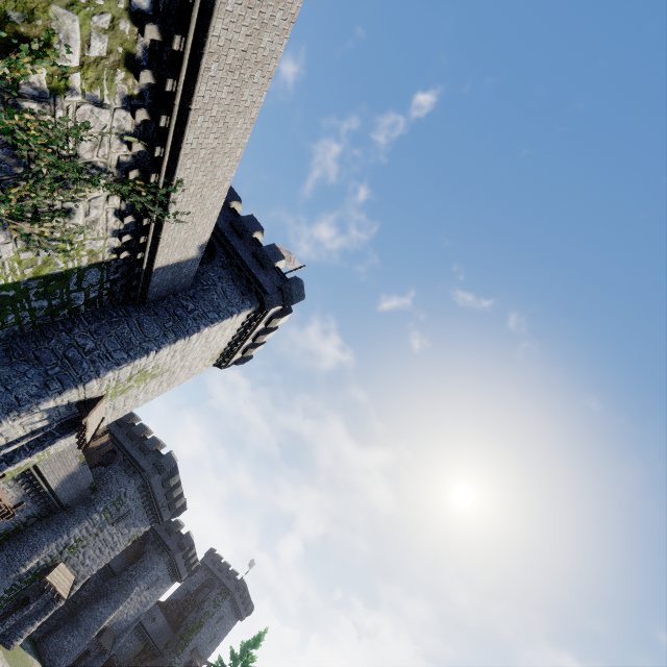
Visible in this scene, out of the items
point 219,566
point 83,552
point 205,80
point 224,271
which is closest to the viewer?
point 205,80

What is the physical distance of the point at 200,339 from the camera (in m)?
18.9

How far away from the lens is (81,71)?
738cm

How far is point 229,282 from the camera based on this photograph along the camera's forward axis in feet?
66.2

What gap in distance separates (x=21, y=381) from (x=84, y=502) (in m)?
25.8

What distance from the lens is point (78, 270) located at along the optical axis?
12.6 m

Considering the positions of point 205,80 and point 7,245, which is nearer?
point 205,80

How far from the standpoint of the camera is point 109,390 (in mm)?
16547

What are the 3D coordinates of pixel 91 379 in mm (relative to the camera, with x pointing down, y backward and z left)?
(1984, -14266, 10365)

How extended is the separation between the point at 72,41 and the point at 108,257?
25.3 feet

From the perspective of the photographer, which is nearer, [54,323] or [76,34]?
[76,34]

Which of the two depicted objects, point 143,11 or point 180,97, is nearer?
point 143,11

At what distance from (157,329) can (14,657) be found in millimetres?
36821

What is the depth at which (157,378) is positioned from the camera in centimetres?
2019

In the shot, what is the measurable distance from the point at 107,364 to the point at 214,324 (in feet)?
17.7

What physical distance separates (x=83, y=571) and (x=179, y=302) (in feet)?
113

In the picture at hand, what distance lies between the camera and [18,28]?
6.20 m

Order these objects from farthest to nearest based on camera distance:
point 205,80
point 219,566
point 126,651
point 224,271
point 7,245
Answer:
point 219,566 > point 126,651 > point 224,271 > point 7,245 > point 205,80

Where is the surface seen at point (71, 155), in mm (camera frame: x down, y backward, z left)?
(-4679, -8781, 6902)

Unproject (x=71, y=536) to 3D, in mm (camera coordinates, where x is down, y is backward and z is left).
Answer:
(18187, -29922, 23517)

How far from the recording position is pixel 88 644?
40.1 meters

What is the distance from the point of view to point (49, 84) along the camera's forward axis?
7.21 metres

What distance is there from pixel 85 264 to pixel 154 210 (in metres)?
3.60
